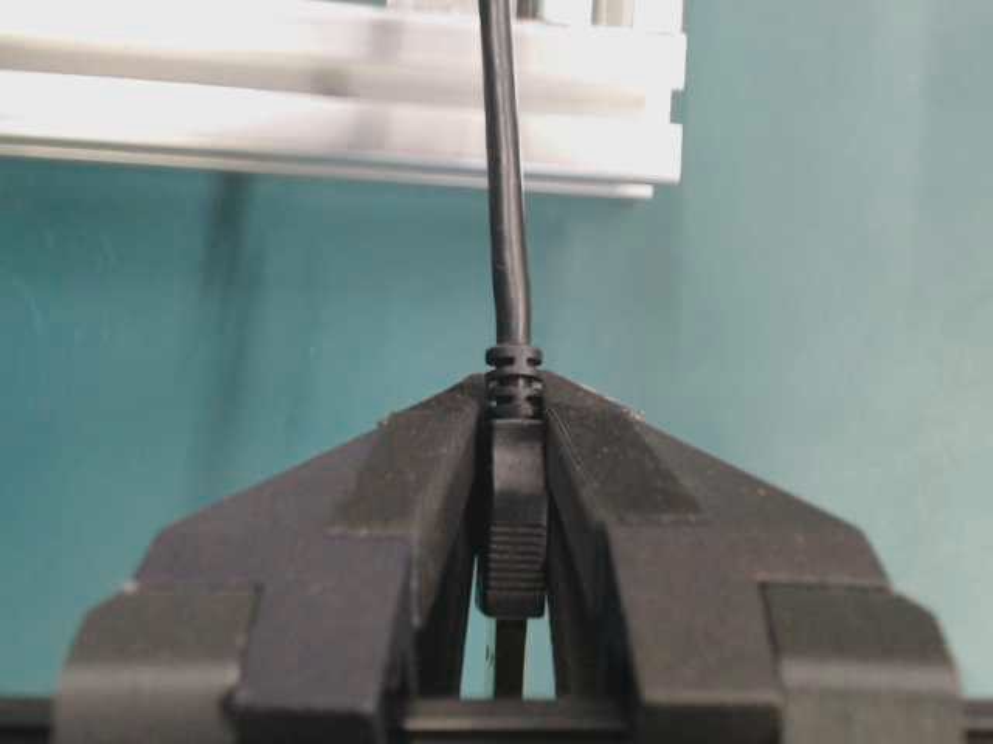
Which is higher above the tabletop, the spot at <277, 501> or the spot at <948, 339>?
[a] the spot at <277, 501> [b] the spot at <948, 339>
a
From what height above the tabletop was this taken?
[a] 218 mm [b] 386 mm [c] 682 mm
a
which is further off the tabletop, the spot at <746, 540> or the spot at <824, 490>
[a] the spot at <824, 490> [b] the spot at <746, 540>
b
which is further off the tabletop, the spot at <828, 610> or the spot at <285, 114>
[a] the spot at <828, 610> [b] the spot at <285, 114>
a
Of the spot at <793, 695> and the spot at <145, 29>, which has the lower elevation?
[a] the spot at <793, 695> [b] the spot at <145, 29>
b
